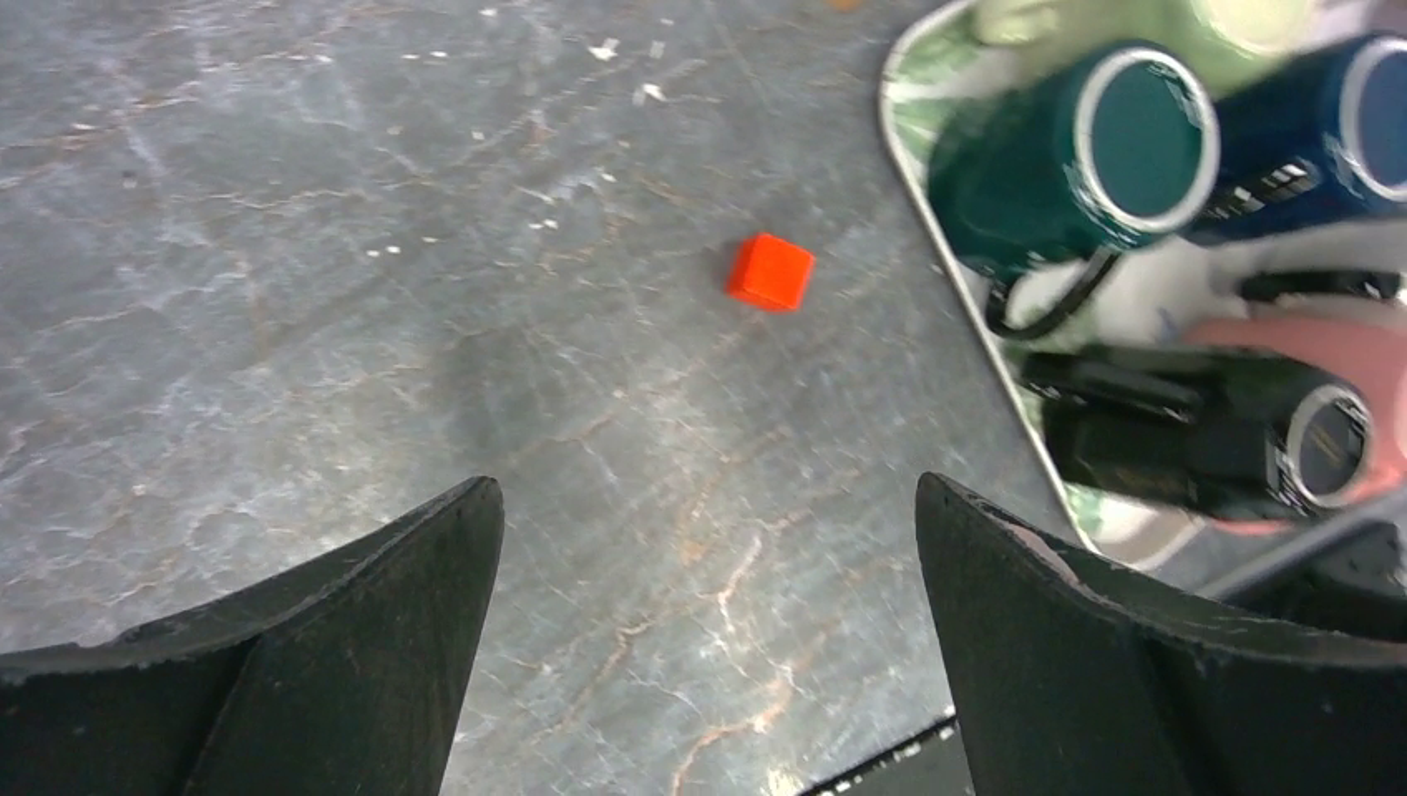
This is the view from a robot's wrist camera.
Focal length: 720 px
(1) What would you say the width of the dark green mug at [1072, 169] is (centimetres)?
Solution: 7.6 centimeters
(2) What's the orange cube's width (centimetres)?
Solution: 3.0 centimeters
(3) the depth at the dark green mug at [1072, 169] (centimetres)?
Solution: 26.9 centimeters
(4) Depth to the pale green mug at [1233, 37], please. Measure in centimetres.
Solution: 28.2 centimeters
